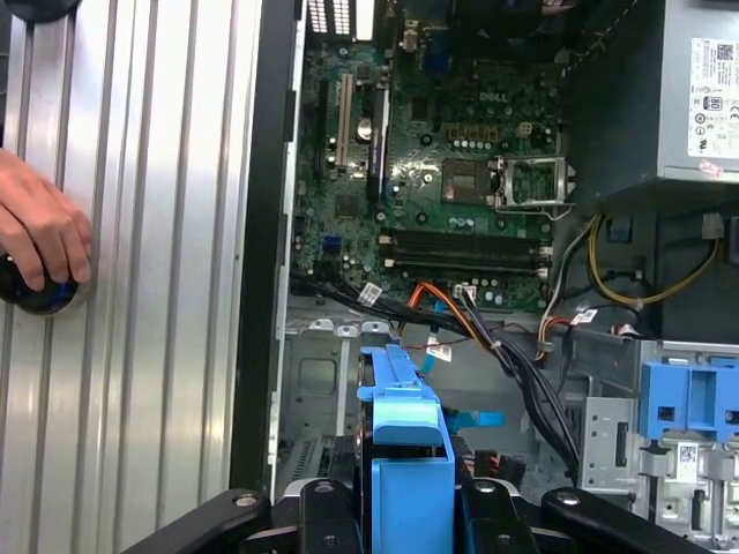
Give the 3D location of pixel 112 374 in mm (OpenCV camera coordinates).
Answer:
(-246, 90, 441)

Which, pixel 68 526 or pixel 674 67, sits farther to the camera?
pixel 68 526

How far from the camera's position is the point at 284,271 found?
10.94 inches

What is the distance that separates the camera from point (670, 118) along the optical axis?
0.963 ft

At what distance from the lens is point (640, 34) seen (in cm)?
32.1

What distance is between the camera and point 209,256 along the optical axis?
1.463 ft

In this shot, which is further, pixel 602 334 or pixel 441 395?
pixel 441 395

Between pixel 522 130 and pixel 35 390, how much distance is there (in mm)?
527

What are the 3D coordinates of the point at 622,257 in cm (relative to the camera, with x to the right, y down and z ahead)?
(24.9, -2.4, 44.3)

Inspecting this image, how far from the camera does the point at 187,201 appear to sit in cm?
44.7

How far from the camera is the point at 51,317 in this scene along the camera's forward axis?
445 mm

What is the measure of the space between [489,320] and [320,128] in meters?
0.240

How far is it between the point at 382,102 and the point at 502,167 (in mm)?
138

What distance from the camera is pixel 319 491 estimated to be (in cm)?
10.8

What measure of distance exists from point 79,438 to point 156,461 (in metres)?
0.079

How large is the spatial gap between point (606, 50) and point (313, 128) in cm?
25.6

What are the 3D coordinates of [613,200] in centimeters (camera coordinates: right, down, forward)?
(19.8, -6.6, 36.4)

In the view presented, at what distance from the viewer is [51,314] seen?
440 millimetres

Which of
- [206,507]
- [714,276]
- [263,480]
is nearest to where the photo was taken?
[206,507]

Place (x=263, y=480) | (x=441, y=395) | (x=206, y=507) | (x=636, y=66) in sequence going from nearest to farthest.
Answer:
(x=206, y=507) < (x=263, y=480) < (x=636, y=66) < (x=441, y=395)

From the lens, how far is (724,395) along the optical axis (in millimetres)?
276

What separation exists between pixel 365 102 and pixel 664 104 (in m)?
0.241

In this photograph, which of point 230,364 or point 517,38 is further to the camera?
point 230,364
